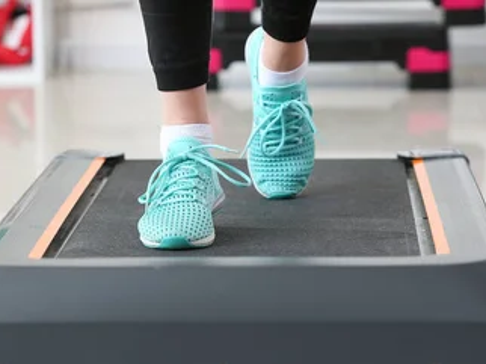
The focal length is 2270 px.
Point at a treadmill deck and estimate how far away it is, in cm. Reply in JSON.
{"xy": [267, 222], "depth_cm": 264.2}
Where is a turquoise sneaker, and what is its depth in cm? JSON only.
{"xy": [278, 133], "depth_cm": 279.0}
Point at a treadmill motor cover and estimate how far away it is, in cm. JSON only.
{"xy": [234, 290], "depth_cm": 228.1}
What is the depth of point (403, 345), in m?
2.247
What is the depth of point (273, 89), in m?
2.787
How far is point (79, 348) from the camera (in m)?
2.261
